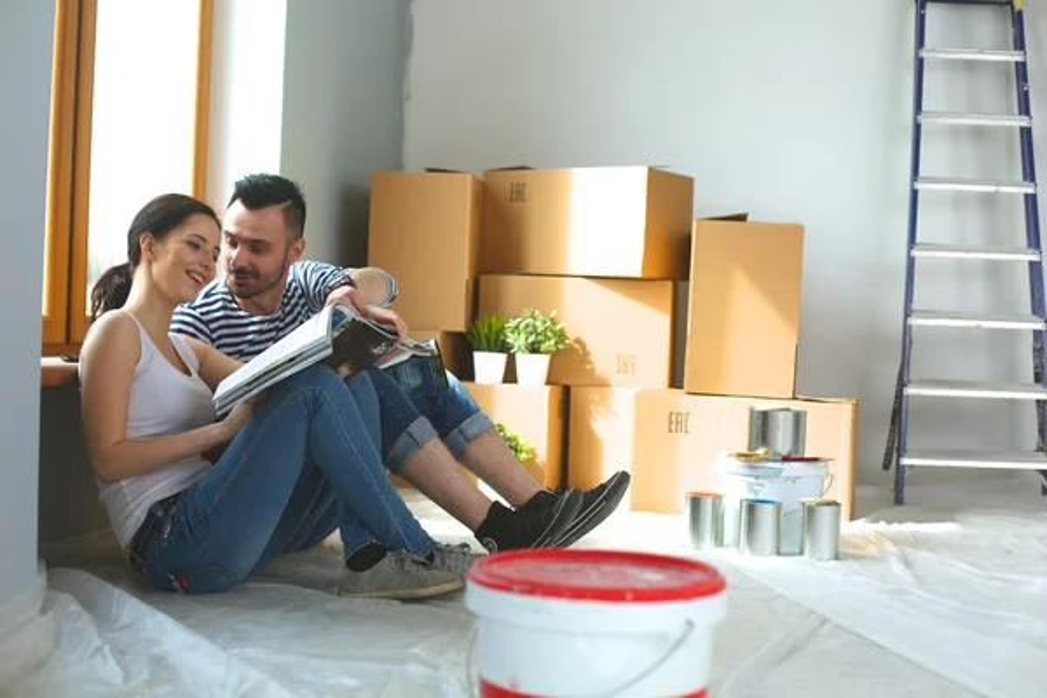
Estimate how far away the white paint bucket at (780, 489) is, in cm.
305.7
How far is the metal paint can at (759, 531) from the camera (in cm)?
289.6
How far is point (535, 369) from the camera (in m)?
3.768
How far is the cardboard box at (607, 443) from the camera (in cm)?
380.1
